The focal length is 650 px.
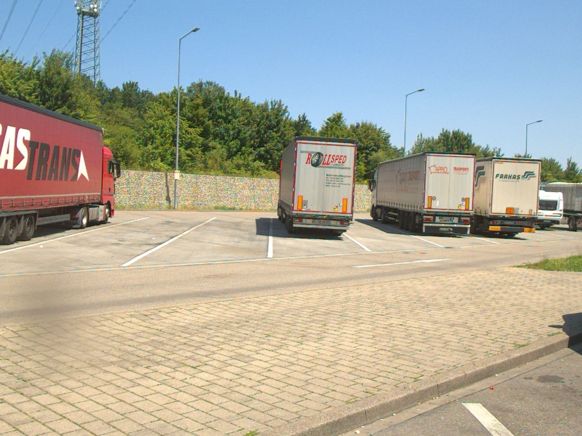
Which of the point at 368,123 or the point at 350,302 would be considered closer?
the point at 350,302

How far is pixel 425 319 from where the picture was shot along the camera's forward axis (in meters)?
8.35

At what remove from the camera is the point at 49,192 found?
21.6 metres

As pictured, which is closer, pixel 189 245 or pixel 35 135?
pixel 35 135

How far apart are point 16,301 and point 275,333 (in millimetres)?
4686

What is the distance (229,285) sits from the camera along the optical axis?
11849 millimetres

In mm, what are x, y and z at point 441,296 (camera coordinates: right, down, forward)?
(2349, 1168, 10153)

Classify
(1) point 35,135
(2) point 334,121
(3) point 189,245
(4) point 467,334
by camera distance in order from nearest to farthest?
(4) point 467,334 → (1) point 35,135 → (3) point 189,245 → (2) point 334,121

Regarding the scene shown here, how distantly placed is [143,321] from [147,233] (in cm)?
1848

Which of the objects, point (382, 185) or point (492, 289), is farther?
point (382, 185)

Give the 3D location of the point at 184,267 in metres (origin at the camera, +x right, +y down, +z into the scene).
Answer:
(-2.54, 1.12, 15.47)

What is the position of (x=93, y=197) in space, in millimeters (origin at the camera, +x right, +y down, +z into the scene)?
(-8170, -816, 26705)

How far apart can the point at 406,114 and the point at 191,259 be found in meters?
55.0

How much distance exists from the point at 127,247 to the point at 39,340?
13635mm

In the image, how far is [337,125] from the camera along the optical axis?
228 ft

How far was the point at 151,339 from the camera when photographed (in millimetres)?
6599

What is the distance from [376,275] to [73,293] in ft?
20.9

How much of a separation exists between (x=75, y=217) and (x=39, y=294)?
50.9ft

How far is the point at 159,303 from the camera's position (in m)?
9.54

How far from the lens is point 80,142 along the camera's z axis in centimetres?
2465

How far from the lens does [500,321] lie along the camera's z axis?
26.9 feet

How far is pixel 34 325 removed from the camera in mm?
6949

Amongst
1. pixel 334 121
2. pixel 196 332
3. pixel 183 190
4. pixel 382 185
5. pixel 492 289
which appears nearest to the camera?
pixel 196 332
